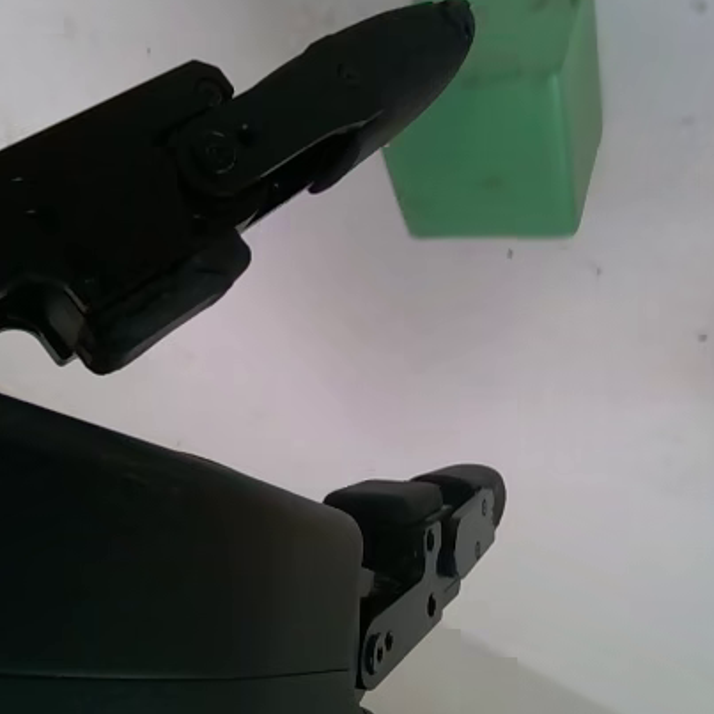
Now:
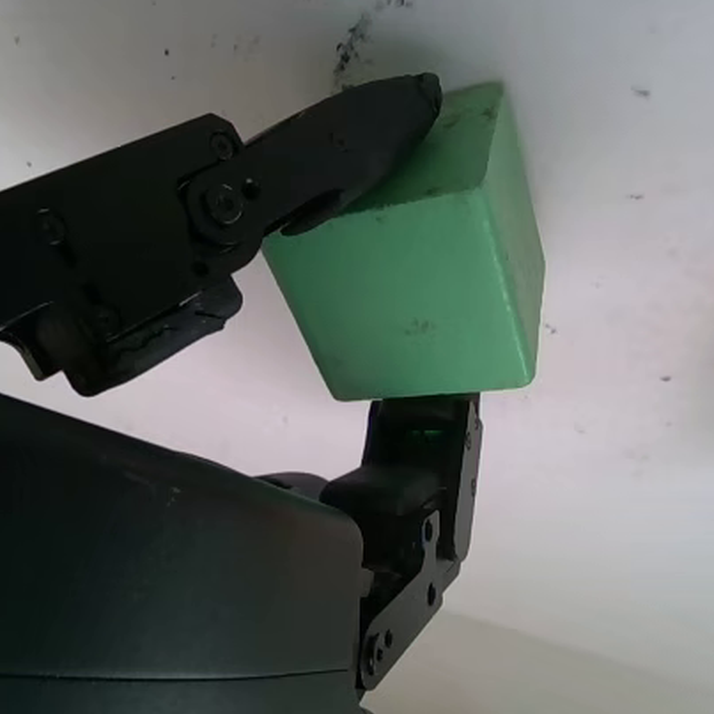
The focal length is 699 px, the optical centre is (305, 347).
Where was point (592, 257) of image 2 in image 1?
[640, 187]
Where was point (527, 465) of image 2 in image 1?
[554, 437]
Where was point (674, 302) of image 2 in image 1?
[713, 243]
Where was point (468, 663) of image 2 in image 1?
[467, 692]
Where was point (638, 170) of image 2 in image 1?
[691, 91]
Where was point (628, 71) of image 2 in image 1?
out of view
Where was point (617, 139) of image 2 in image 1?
[674, 55]
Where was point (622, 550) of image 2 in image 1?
[639, 558]
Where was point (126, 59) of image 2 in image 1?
out of view
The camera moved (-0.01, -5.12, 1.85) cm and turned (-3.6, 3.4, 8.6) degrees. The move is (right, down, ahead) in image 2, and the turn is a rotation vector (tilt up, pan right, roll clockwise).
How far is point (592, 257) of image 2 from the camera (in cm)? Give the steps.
Match in image 1: (640, 187)
Lens distortion: small
Corrected for the turn = (640, 187) rotated by (3.6, -3.4, -8.6) degrees = (566, 100)
Disparity in y = 100 − 257 = -157 px
Pixels from centre = 100 − 347 = -247 px
Depth = (focal length × move down − pixels from centre × move ahead) ÷ disparity = (699 × (-5.12) − (-247) × 1.85) ÷ (-157) = (-3578.88 − (-456.95)) ÷ (-157) = -3121.93 ÷ (-157) = 19.9 cm
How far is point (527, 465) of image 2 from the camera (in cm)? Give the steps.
Match in image 1: (554, 437)
Lens distortion: small
Corrected for the turn = (554, 437) rotated by (3.6, -3.4, -8.6) degrees = (514, 357)
Disparity in y = 357 − 465 = -108 px
Pixels from centre = 357 − 347 = 10 px
Depth = (focal length × move down − pixels from centre × move ahead) ÷ disparity = (699 × (-5.12) − 10 × 1.85) ÷ (-108) = (-3578.88 − 18.5) ÷ (-108) = -3597.38 ÷ (-108) = 33.3 cm
